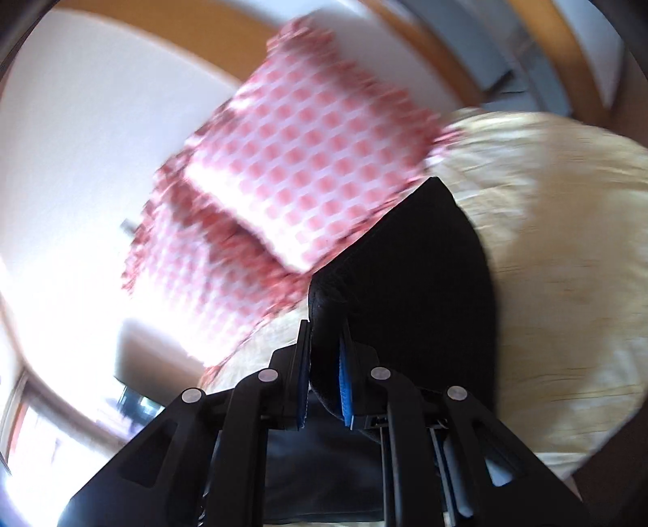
whats closer to the camera the point at (135,311) or the point at (119,216)
Use a full sentence.
Comparing how far the point at (135,311) and the point at (119,216) are from the camera, the nearer is the point at (119,216).
whats closer to the camera the point at (285,178) or the point at (114,311)
Use a full sentence.
Comparing how far the point at (285,178) and the point at (114,311) are from the camera, the nearer is the point at (285,178).
whats closer to the camera the point at (279,121) or the point at (258,387)
Use a full sentence.
Comparing how far the point at (279,121) and the point at (258,387) are from the camera, the nearer is the point at (258,387).
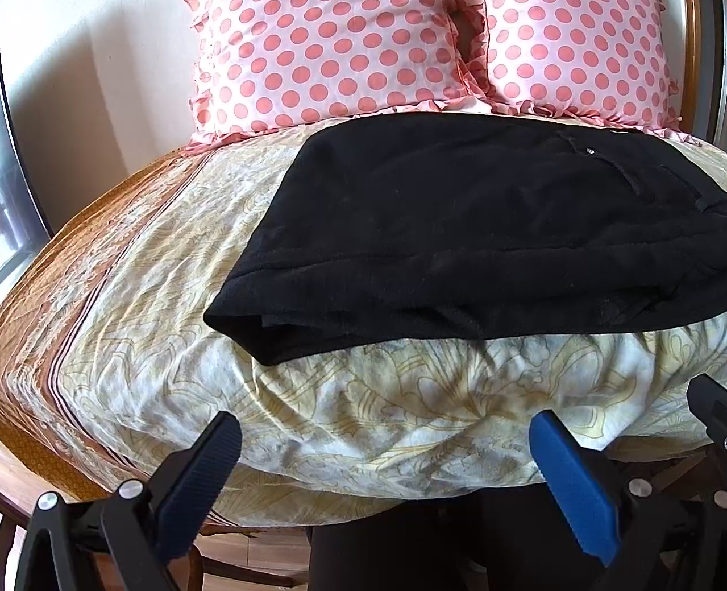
whats closer to the camera the point at (235,314) or the point at (135,157)
Use a full sentence.
Comparing how far the point at (235,314) and the point at (135,157) are from the camera, the nearer is the point at (235,314).
whats closer to the camera the point at (340,521) or the point at (99,343)
Use a full sentence.
Comparing how far the point at (340,521) and the point at (99,343) are from the camera, the nearer is the point at (99,343).
whats closer to the camera the point at (465,365) or the point at (211,488)
Use a full sentence.
Comparing how far the point at (465,365) and the point at (211,488) are from the camera, the nearer is the point at (211,488).
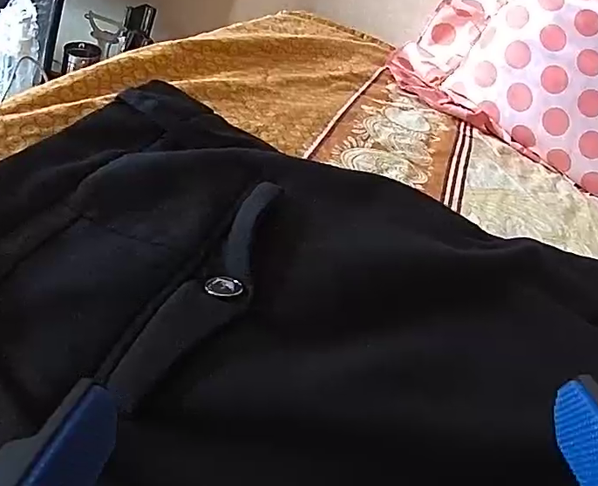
whats closer to the camera the point at (25,400) or the point at (320,26)
Use a full sentence.
Comparing how far the point at (25,400) and the point at (320,26) are from the camera, the nearer is the point at (25,400).
whats closer to the camera the point at (337,315) or the point at (124,397)
Use a full sentence.
Comparing how far the point at (337,315) and the point at (124,397) are from the camera, the nearer is the point at (124,397).
whats closer to the camera the point at (495,457) or the point at (292,6)
Use a full sentence.
Comparing how far the point at (495,457) and the point at (292,6) are from the camera, the nearer is the point at (495,457).
